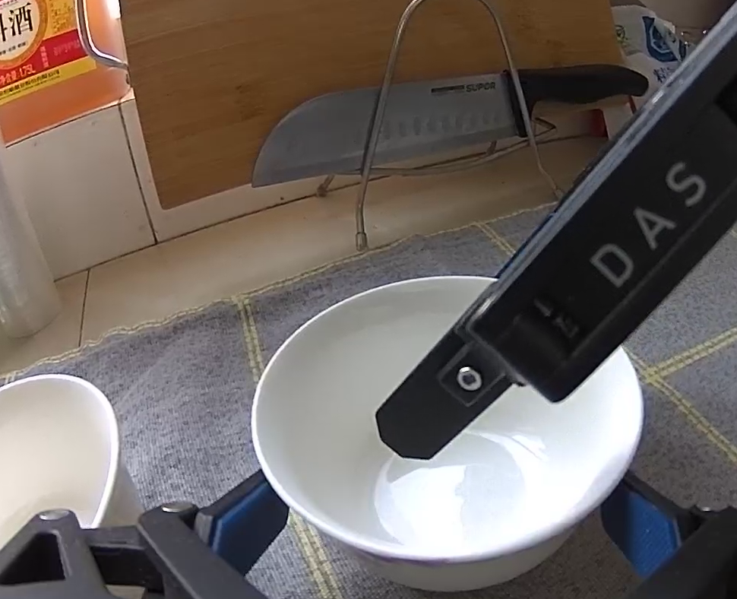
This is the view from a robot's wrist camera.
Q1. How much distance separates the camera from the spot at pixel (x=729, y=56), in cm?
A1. roughly 5.7 centimetres

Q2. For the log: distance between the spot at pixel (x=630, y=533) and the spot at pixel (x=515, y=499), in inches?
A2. roughly 2.0 inches

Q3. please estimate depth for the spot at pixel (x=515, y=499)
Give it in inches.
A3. roughly 6.3 inches

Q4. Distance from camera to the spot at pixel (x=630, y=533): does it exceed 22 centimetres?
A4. no

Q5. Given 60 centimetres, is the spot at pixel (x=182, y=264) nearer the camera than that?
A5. yes

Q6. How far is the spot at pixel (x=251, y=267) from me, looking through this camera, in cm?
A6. roughly 34.2 centimetres

